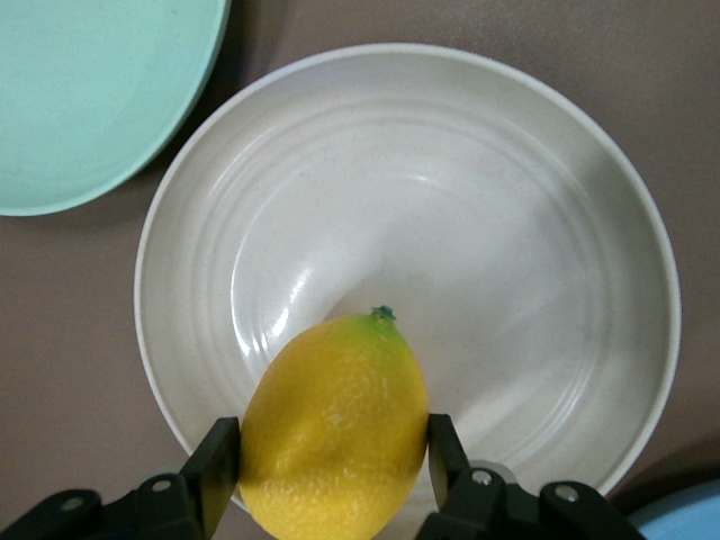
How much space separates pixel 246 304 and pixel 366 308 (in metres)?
0.050

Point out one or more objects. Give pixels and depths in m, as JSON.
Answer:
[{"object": "yellow lemon", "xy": [339, 433], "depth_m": 0.122}, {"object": "mint plate", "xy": [91, 89], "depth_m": 0.180}, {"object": "beige-pink plate", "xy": [506, 224], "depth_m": 0.156}]

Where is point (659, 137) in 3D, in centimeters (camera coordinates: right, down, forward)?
(10.3, -4.6, 14.9)

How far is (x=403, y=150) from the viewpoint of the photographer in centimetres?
15.8

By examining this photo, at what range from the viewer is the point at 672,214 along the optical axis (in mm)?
152

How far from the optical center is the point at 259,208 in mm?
171

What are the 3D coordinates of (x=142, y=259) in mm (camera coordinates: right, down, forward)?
(-84, -5, 165)

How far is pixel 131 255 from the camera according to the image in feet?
0.649

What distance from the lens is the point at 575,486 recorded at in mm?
102

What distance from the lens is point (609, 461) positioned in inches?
5.97

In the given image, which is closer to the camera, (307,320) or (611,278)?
(611,278)

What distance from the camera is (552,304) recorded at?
0.158m

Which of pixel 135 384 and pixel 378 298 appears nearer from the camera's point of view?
pixel 378 298

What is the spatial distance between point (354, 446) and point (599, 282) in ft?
0.326

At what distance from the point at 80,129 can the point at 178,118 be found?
0.062 metres

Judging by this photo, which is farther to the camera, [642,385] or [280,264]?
[280,264]

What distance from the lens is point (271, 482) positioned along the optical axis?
0.123m
